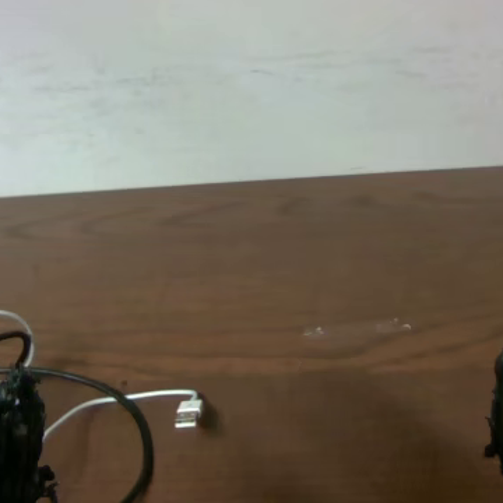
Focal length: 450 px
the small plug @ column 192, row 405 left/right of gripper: left
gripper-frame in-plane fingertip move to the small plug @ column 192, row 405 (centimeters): left: 4.5; down: 15.0
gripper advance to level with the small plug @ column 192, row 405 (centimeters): 16.0
